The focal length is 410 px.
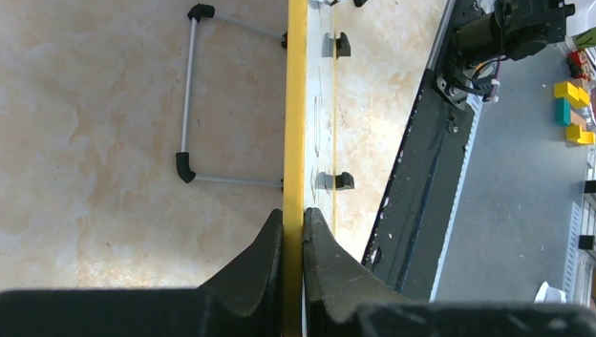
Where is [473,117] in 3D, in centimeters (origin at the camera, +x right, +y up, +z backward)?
(26.2, 7.6, -61.7)

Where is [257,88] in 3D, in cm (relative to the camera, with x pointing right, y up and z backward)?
(-3.9, 7.7, -39.4)

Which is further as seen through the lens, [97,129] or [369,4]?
[369,4]

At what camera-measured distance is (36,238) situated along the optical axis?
0.275 meters

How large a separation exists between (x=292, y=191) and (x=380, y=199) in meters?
0.380

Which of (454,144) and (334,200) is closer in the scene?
(334,200)

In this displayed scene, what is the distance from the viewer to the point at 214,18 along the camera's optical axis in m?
0.374

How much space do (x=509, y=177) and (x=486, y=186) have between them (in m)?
0.073

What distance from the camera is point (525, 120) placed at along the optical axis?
72.3 centimetres

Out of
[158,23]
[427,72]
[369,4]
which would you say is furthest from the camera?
[427,72]

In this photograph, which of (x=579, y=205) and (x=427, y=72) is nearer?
(x=427, y=72)

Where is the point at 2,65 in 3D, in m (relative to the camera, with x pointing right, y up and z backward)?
(-0.199, 0.069, -0.273)

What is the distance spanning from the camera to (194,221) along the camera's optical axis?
1.123ft

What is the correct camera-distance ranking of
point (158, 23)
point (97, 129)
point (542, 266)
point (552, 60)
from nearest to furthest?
point (97, 129) < point (158, 23) < point (542, 266) < point (552, 60)

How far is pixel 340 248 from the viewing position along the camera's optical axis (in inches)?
4.07

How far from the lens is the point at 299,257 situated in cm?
9.6

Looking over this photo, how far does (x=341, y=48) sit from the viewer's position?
461 mm

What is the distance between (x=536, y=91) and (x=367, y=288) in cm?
82.3

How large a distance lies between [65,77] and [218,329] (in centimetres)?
31.7

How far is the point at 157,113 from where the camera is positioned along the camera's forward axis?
0.333 m

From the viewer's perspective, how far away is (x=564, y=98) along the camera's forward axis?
0.812 m

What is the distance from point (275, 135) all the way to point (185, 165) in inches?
3.88
